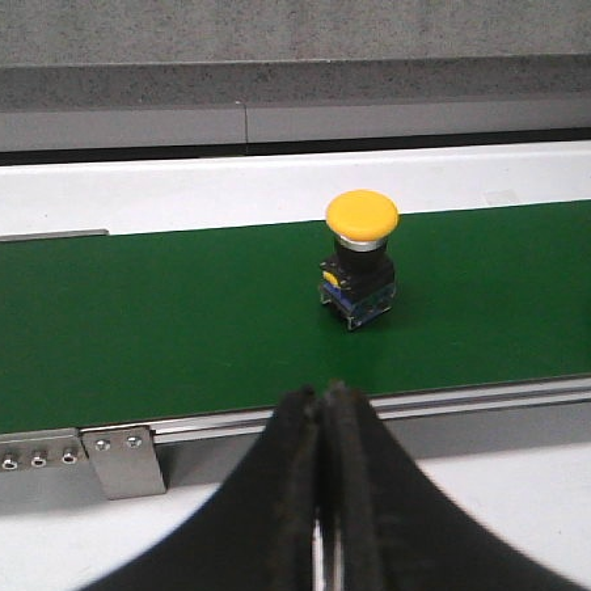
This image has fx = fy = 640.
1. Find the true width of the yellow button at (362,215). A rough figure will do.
4 cm.
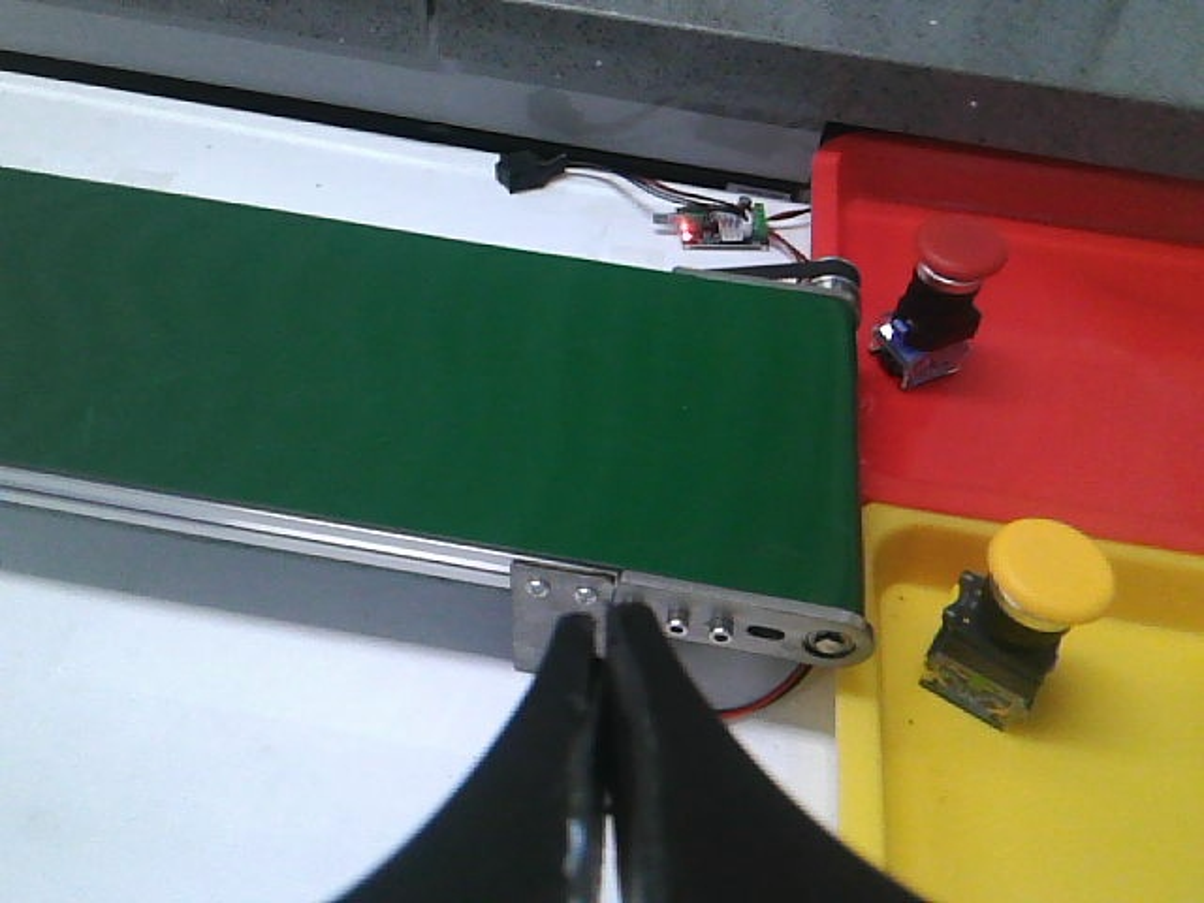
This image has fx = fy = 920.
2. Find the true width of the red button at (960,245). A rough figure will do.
4 cm.
